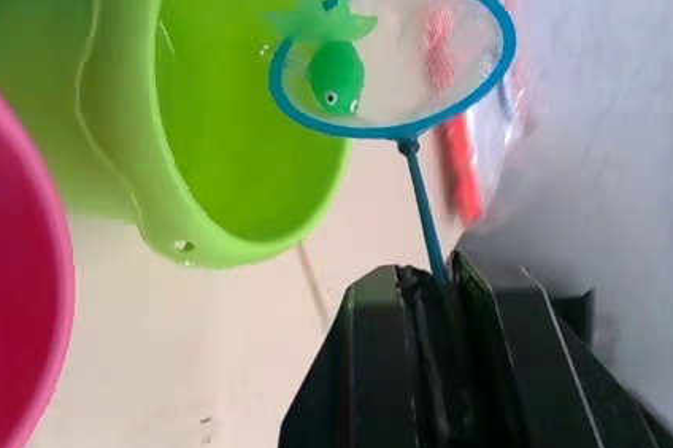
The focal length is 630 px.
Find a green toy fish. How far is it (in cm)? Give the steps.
Location: (334, 29)
Edge pixels: (306, 66), (372, 29)
Size in pixels = sqrt((372 - 306)^2 + (66 - 29)^2) = 76 px
True size: about 2.4 cm
Depth = focal length * true size / size in pixels = 630 * 2.4 / 76 = 19.9 cm
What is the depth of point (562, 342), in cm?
6.8
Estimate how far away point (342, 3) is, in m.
0.19
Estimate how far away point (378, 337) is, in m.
0.07
